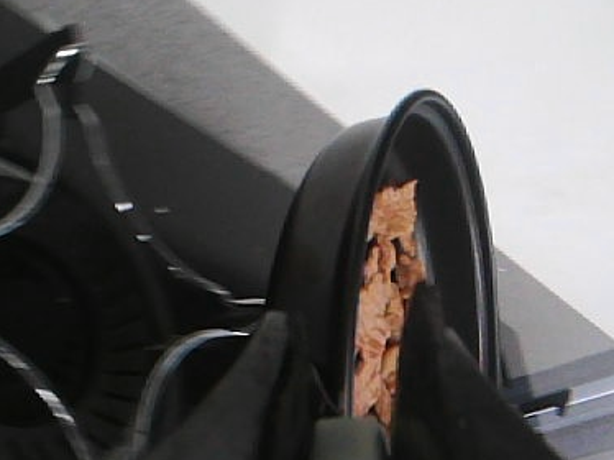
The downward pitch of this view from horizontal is 30 degrees.
